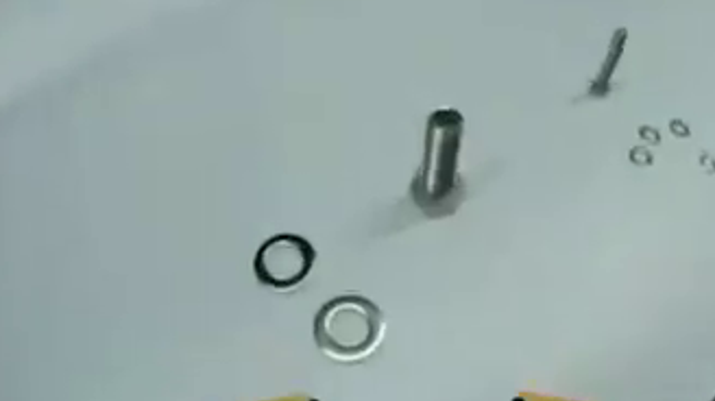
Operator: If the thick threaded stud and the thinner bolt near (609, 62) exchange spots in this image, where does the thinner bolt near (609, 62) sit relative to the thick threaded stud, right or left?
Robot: Left.
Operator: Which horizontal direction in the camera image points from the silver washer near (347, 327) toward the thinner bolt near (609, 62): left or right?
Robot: Right.
